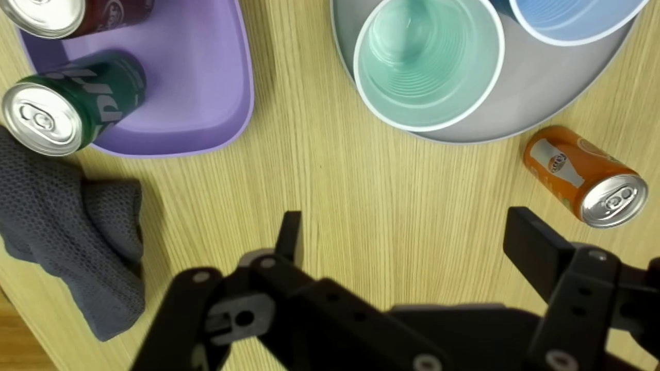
**farther from camera: the green cup or the purple tray?**
The purple tray is further.

**Teleop here, how wide is the orange Fanta can at (582,174) so I can set the jaws?**
Roughly 5.9 cm.

**dist the purple tray at (207,108) to the green cup at (430,67)?**
I get 21.0 cm.

**Estimate depth: the orange Fanta can at (582,174).**
Roughly 31.5 cm from the viewpoint.

**Tell me how far into the scene the green Sprite can at (98,98) sits, measured from the camera.**
Its depth is about 27.5 cm.

